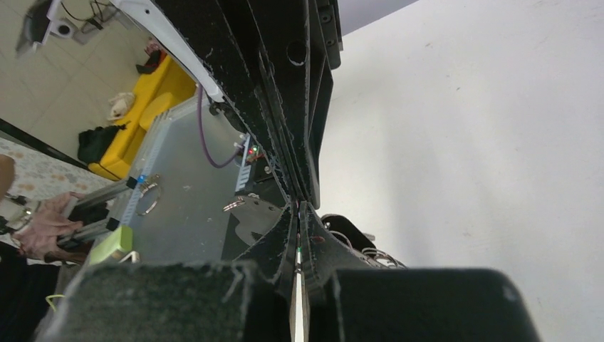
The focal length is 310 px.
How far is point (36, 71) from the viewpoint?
2206 millimetres

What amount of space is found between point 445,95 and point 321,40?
1.210 feet

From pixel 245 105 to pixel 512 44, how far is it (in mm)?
482

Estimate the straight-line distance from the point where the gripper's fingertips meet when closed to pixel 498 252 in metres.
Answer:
0.264

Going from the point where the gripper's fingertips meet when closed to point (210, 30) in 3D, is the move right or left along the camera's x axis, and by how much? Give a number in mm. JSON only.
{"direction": "left", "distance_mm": 32}

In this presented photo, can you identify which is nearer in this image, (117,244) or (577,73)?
(577,73)

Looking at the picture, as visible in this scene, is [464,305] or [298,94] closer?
[464,305]

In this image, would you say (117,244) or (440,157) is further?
(117,244)

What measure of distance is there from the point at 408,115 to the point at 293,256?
43.3 centimetres

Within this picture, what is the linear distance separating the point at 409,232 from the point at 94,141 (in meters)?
2.603

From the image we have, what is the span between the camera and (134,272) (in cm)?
3.3

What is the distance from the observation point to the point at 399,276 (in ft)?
0.107

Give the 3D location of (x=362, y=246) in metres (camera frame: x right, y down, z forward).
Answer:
(0.036, 0.043, 0.181)

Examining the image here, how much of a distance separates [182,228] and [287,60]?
22.00 inches

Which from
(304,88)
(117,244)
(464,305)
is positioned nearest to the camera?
(464,305)

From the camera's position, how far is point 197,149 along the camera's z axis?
75.1 centimetres

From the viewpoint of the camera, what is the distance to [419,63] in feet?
1.715

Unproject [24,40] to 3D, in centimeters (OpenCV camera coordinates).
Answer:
(-59.3, -28.4, 65.1)

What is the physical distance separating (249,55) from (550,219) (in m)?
0.336

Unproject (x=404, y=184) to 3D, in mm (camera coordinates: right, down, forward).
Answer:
(136, 14, 409)

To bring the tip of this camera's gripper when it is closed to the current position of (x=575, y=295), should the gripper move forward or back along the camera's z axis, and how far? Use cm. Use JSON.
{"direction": "forward", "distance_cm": 11.4}

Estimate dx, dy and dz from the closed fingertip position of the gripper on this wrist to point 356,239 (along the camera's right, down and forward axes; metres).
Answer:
(0.033, 0.021, 0.030)

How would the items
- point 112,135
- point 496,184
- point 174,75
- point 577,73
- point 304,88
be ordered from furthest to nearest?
point 174,75 > point 112,135 > point 577,73 > point 496,184 > point 304,88

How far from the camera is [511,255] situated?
0.994 ft

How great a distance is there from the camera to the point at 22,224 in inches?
32.25

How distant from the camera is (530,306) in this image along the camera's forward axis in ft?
0.898

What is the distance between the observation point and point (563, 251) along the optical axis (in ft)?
0.929
